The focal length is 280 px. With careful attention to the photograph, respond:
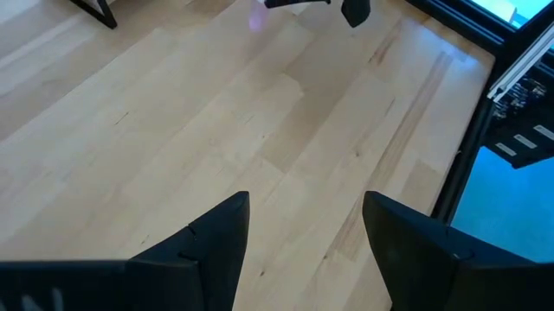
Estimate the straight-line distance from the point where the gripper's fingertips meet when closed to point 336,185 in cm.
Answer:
26.5

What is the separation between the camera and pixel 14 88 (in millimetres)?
341

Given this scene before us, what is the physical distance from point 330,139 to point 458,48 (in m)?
0.33

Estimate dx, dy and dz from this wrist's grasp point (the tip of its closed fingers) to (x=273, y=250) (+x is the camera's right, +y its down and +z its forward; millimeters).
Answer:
(-17, 88, 214)

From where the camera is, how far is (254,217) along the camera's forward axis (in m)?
0.33

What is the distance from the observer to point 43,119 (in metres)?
0.33

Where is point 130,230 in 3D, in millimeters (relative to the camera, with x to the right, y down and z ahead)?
(-164, 79, 305)

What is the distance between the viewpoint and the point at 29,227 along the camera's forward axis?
0.29 meters

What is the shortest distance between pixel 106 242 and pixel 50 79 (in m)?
0.23

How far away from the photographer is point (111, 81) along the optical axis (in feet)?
1.20

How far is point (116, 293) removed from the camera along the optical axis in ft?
0.12

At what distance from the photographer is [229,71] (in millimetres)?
404

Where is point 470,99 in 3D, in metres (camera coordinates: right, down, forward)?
(0.321, -0.098, 0.466)

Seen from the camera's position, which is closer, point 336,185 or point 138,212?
point 138,212

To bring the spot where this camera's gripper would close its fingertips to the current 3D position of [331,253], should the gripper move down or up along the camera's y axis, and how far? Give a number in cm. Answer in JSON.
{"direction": "down", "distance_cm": 9.5}

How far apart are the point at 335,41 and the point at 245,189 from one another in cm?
29.4

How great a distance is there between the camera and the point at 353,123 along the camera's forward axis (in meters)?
0.41

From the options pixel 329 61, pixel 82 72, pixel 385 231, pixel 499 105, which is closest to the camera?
pixel 385 231

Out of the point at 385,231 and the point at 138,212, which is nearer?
the point at 385,231

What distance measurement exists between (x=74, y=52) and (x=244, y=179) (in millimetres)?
289

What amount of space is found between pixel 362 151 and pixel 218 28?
0.940 ft

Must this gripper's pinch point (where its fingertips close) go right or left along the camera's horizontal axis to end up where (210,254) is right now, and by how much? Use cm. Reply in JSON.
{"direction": "left", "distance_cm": 2.7}

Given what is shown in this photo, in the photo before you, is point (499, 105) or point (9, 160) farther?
point (499, 105)

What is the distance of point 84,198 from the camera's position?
1.014 feet

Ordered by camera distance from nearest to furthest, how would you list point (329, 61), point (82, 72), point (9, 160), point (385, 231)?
point (385, 231), point (9, 160), point (82, 72), point (329, 61)

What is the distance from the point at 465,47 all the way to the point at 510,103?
0.544 feet

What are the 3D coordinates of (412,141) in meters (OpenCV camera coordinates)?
(0.197, -0.025, 0.414)
